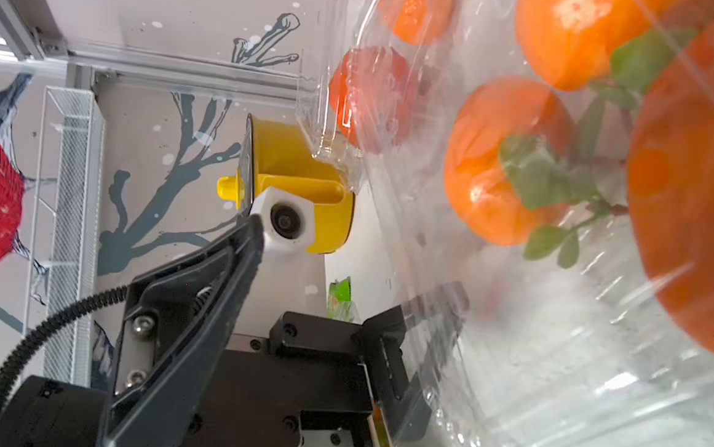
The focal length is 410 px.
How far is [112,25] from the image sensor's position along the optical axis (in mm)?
685

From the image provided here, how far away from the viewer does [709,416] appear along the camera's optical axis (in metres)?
0.12

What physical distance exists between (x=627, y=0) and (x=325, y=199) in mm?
373

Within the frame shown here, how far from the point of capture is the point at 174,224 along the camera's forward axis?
2.346 feet

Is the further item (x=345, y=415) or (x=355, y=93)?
(x=355, y=93)

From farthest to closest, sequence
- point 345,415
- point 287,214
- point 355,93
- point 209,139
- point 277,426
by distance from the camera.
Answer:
1. point 209,139
2. point 355,93
3. point 287,214
4. point 345,415
5. point 277,426

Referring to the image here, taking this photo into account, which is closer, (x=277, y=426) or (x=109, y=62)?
(x=277, y=426)

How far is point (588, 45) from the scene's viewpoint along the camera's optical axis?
0.13m

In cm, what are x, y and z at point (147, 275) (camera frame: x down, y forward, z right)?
(2.0, 17.3, -8.0)

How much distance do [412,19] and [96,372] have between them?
0.63 m

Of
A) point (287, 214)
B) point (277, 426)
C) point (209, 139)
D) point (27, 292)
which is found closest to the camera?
point (277, 426)

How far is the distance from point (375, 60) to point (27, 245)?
60.0 centimetres

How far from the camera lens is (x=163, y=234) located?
2.321 ft

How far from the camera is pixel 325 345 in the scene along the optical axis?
22.1 cm

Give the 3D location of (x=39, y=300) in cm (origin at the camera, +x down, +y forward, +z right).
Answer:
(10.4, 63.7, -43.8)

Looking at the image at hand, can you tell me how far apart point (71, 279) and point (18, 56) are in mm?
312

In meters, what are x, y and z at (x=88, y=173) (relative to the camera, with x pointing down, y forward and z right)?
(-0.062, 0.656, -0.377)

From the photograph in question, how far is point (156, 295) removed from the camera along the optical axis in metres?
0.17

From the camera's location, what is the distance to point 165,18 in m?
0.67

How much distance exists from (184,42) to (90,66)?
0.14 meters

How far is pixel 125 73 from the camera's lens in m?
0.73

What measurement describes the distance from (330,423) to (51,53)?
0.73m

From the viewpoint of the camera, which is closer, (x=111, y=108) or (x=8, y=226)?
(x=8, y=226)
